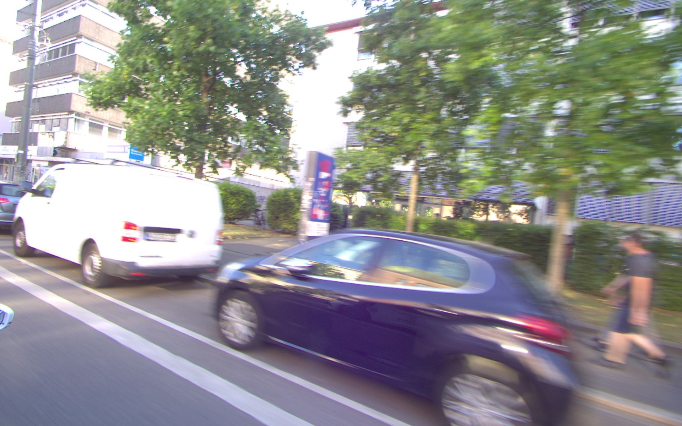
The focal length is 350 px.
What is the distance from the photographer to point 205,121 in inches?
517

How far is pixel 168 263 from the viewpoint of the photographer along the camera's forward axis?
558 centimetres

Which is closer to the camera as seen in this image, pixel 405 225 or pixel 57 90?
pixel 405 225

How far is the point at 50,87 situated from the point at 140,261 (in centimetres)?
3693

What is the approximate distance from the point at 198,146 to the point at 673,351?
39.7 feet

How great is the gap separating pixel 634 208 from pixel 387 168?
47.5ft

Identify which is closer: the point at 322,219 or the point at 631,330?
the point at 631,330

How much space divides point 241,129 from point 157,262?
26.2 feet

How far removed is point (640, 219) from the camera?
56.9 ft

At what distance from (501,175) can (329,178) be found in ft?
15.6

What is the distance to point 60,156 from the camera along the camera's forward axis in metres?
29.2

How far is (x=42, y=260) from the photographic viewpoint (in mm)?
7073

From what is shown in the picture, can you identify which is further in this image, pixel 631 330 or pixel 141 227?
pixel 141 227

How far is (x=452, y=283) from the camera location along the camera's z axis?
4032 mm

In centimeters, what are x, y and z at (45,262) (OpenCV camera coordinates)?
(-583, 76, 688)

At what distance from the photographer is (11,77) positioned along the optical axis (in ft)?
115

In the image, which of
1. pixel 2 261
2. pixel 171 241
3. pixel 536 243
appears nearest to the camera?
pixel 171 241

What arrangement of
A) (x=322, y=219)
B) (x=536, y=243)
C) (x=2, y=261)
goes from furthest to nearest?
(x=536, y=243)
(x=322, y=219)
(x=2, y=261)

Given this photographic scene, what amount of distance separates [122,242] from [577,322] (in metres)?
7.80

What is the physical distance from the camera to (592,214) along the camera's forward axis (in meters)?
18.4

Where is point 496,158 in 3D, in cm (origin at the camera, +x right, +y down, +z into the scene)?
(404, -163, 923)

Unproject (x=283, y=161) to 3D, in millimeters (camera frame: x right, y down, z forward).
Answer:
(-2355, -2369, 14048)

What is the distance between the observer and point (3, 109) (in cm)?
4034
